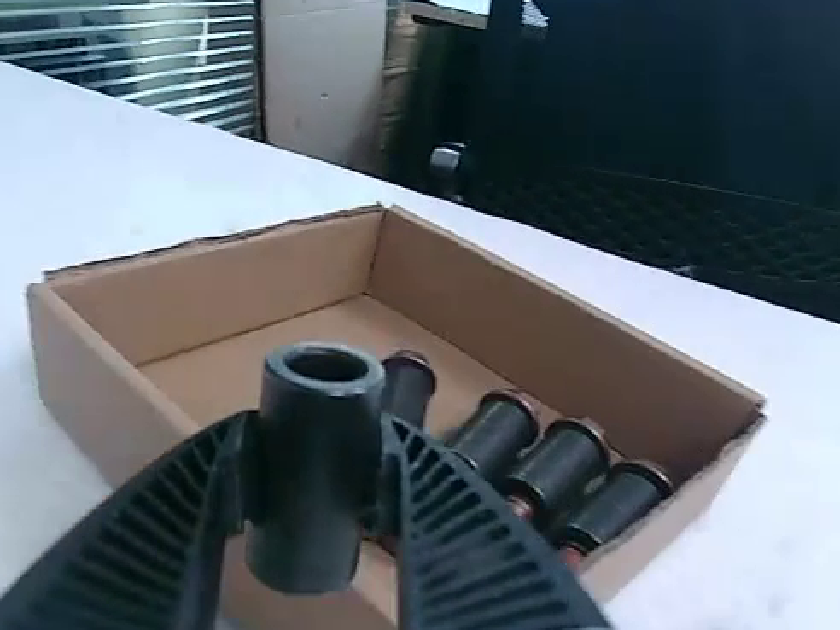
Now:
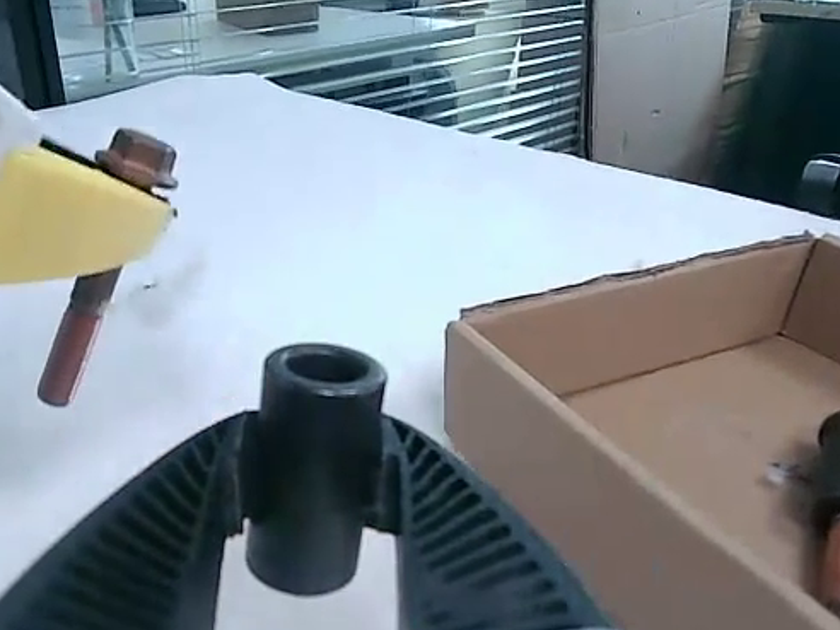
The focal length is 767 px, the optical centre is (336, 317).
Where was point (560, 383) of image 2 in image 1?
[159, 344]
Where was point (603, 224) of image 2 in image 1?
[236, 195]
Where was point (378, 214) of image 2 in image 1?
[2, 178]
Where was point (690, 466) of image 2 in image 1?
hidden
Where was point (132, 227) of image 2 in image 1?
out of view
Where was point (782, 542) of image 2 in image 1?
hidden
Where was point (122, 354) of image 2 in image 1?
out of view
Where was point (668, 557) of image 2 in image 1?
hidden
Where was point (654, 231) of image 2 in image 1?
[280, 203]
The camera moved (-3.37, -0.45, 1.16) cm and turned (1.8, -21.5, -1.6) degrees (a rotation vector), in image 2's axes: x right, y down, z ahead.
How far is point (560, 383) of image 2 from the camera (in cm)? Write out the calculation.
Same point in image 1: (159, 344)
Lens distortion: small
Without the rotation = (159, 344) rotated by (-1.8, 21.5, 1.6) degrees = (450, 367)
Parallax in x = 450 - 560 = -110 px
Pixels from centre = 450 - 336 = 114 px
Depth = (focal length * move right - pixels from centre * move ahead) / parallax = (767 * (-3.37) - 114 * 1.16) / (-110) = (-2584.79 - 132.24) / (-110) = -2717.03 / (-110) = 24.7 cm
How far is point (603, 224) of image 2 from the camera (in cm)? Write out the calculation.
Same point in image 1: (236, 195)
Lens distortion: small
Without the rotation = (236, 195) rotated by (-1.8, 21.5, 1.6) degrees = (531, 219)
Parallax in x = 531 - 603 = -72 px
Pixels from centre = 531 - 336 = 195 px
Depth = (focal length * move right - pixels from centre * move ahead) / parallax = (767 * (-3.37) - 195 * 1.16) / (-72) = (-2584.79 - 226.2) / (-72) = -2810.99 / (-72) = 39.0 cm
